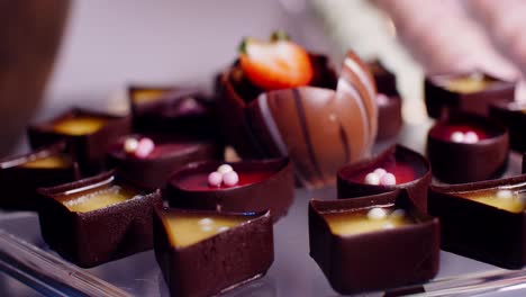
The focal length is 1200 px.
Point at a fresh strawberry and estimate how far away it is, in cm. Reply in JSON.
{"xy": [275, 63], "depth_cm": 41.3}
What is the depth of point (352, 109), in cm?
40.3
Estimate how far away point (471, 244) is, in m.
0.362
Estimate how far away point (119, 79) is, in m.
0.556
